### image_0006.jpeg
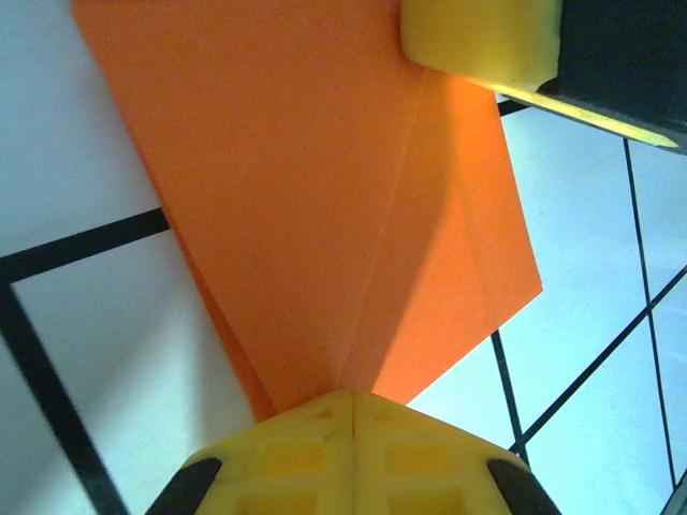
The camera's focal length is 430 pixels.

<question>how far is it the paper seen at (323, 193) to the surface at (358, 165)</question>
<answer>1.2 cm</answer>
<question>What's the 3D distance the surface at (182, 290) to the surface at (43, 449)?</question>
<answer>3.1 cm</answer>
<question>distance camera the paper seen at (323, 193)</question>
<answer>9.0 cm</answer>
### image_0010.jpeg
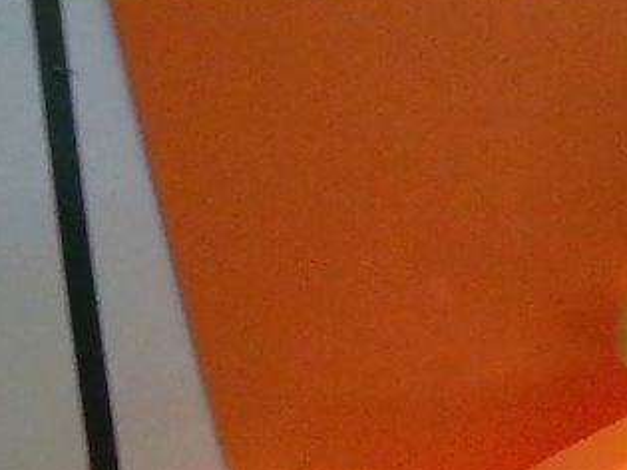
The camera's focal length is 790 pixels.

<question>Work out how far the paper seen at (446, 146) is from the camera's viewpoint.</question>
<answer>13.7 cm</answer>
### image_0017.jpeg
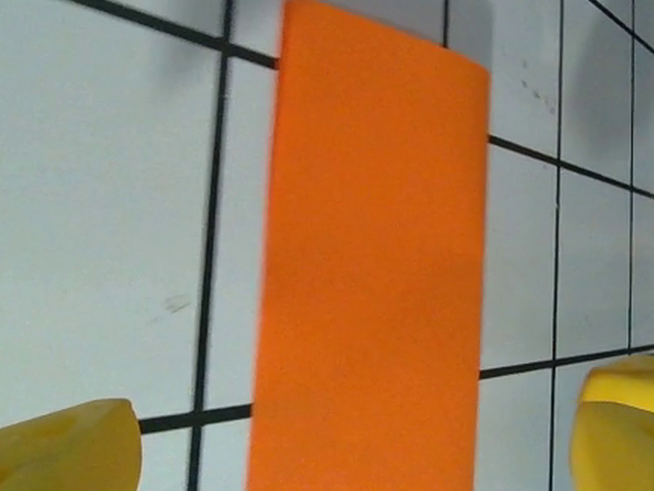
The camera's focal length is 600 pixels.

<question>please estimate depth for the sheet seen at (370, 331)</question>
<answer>20.3 cm</answer>
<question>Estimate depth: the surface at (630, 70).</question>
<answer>36.7 cm</answer>
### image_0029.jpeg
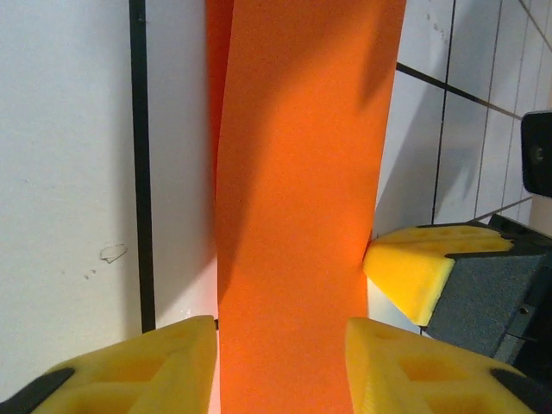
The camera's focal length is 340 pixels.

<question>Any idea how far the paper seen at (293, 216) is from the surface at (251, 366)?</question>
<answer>5.7 cm</answer>
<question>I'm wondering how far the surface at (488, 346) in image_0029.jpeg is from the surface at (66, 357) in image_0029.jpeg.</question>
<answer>15.7 cm</answer>
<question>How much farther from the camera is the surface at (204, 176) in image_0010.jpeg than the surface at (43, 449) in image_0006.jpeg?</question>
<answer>4.7 cm</answer>
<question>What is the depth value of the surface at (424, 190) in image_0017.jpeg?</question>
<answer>22.2 cm</answer>
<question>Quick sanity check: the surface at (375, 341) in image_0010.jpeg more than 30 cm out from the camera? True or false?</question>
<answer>False</answer>
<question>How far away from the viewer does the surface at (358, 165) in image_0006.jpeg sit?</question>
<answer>9.5 cm</answer>
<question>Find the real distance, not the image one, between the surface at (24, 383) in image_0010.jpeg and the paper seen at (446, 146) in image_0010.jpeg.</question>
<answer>7.9 cm</answer>
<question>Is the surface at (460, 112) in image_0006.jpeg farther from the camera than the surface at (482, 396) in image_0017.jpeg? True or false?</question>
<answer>False</answer>
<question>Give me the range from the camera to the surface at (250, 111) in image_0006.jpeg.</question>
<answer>8.0 cm</answer>
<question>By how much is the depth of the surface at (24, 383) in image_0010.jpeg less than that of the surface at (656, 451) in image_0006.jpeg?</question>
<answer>10.3 cm</answer>
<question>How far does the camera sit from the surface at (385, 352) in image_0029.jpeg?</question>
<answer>7.0 cm</answer>
